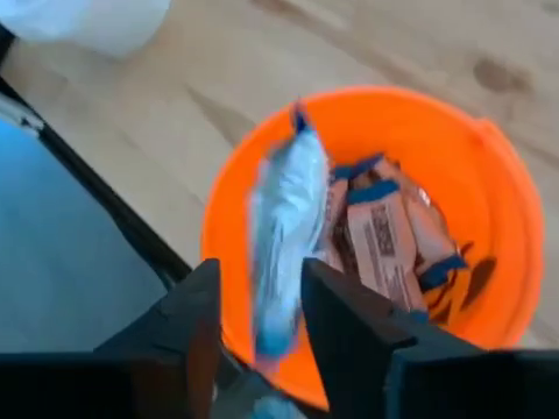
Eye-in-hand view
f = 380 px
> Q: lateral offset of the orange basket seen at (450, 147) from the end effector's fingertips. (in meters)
right: 0.091
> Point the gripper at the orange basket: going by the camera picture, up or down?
up
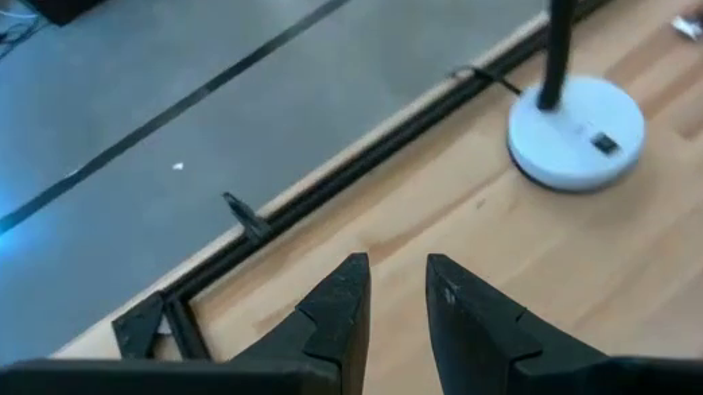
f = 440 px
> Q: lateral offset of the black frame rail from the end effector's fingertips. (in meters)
left: 0.220
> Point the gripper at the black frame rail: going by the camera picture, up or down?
down
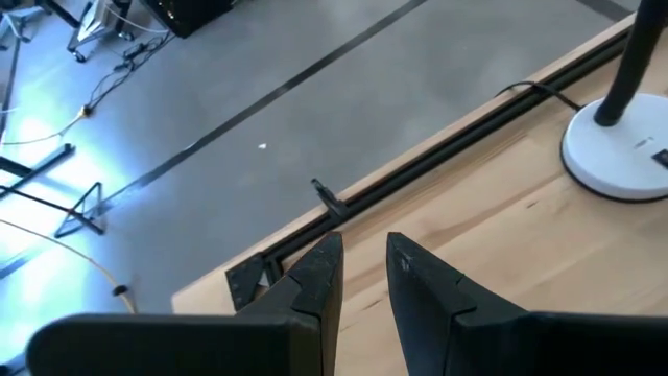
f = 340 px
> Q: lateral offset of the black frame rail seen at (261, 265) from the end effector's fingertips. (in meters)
left: 0.115
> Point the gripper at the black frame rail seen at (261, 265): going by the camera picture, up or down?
down
